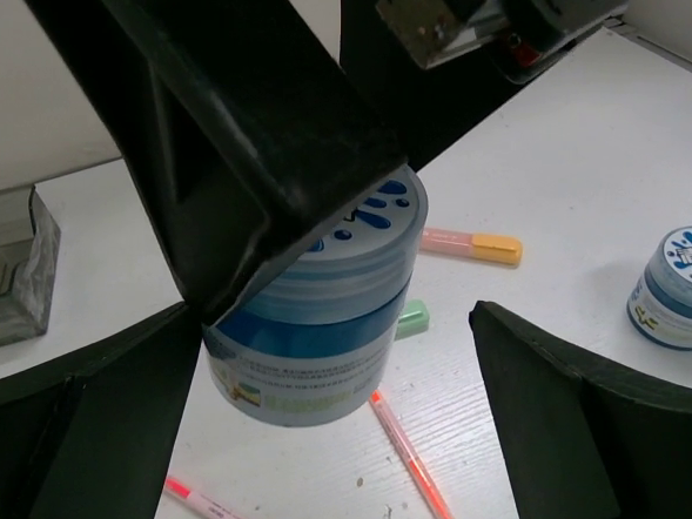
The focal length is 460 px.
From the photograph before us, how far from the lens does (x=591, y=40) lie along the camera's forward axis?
0.668 meters

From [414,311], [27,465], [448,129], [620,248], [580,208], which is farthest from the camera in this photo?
[580,208]

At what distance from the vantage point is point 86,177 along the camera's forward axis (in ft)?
1.960

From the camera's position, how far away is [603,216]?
437 millimetres

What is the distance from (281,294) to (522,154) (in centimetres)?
48.1

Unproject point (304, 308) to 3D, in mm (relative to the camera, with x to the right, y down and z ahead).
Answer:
(-9, 11, 103)

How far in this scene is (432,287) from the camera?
1.339ft

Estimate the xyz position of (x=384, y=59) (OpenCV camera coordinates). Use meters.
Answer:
(0.011, -0.055, 0.125)

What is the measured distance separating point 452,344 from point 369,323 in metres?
0.272

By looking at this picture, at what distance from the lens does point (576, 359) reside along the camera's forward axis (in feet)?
0.303

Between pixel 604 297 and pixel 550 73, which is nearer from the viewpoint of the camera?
pixel 604 297

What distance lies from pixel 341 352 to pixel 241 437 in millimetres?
260

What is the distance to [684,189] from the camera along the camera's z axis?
447mm

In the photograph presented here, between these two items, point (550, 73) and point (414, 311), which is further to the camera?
point (550, 73)

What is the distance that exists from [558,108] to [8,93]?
666 mm

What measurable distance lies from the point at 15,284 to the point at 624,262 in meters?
0.530

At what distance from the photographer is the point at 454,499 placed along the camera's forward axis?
0.963 feet

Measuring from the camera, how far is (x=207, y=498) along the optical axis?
0.314 m

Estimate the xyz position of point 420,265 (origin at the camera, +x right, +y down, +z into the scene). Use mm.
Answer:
(69, 6, 426)

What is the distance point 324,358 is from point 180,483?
0.887ft

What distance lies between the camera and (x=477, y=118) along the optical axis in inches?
4.62

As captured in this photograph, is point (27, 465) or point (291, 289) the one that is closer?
point (27, 465)

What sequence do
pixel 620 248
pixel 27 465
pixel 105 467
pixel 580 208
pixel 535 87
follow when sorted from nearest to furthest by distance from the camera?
pixel 27 465, pixel 105 467, pixel 620 248, pixel 580 208, pixel 535 87
